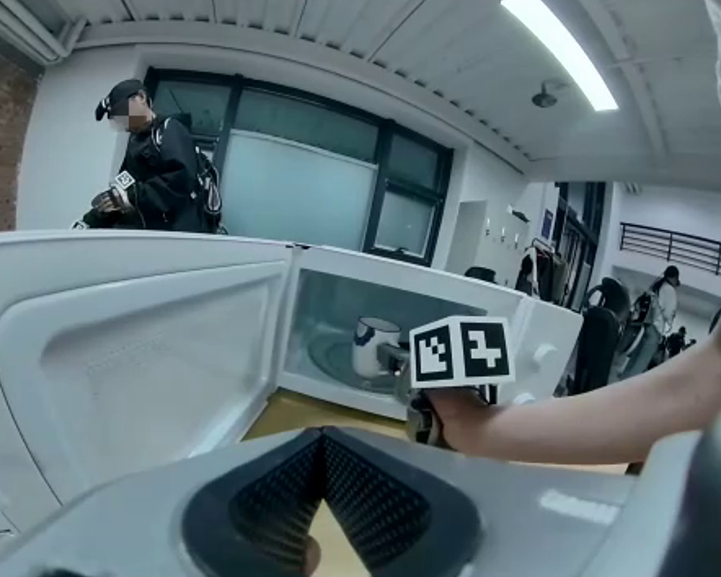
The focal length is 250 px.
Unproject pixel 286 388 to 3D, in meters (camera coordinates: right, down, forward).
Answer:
(-0.124, 0.173, 0.387)

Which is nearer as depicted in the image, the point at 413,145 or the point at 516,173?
the point at 413,145

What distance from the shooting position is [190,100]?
71.39 inches

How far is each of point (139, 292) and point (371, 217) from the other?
9.261 feet

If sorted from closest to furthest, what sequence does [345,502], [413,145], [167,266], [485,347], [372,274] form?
[345,502], [167,266], [485,347], [372,274], [413,145]

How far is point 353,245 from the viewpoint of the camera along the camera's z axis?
9.215ft

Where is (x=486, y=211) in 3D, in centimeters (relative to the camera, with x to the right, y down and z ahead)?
(137.4, -83.9, 257.6)

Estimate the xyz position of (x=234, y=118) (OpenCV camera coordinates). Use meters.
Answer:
(-1.191, -1.772, 2.036)

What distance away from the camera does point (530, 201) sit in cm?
350.5

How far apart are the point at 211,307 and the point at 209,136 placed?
2719mm

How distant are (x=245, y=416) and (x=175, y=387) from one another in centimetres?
14.9

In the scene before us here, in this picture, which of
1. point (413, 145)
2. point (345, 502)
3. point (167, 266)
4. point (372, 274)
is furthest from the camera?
point (413, 145)

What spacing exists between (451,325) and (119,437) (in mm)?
272

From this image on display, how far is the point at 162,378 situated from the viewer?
122mm

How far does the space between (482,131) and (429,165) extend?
0.808m

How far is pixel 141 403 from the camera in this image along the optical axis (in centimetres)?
10.3

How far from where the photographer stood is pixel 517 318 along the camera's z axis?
33.0cm

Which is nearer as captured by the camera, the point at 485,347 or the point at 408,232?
the point at 485,347

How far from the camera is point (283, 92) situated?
215.9cm

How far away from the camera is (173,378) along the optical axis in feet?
0.440

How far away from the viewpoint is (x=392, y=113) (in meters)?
2.526

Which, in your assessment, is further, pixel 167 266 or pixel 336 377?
pixel 336 377

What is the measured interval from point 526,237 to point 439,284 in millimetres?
3353
